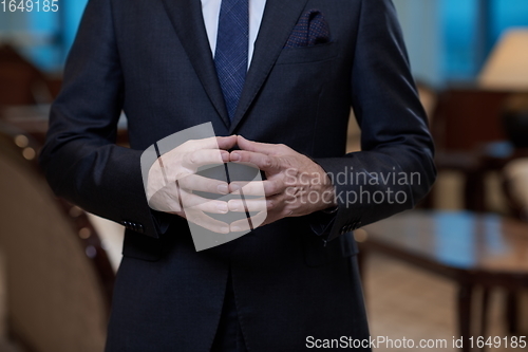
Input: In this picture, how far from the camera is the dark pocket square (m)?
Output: Approx. 1.7 m.
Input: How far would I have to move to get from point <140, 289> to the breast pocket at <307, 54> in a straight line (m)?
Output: Approx. 0.5 m.
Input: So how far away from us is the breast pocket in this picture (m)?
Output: Approx. 1.7 m.
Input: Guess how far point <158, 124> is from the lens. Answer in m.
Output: Approx. 1.7 m.
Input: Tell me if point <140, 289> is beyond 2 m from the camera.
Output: No.
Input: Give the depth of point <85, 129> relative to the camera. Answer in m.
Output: Approx. 1.7 m.
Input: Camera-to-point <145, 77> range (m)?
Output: Approx. 1.7 m.
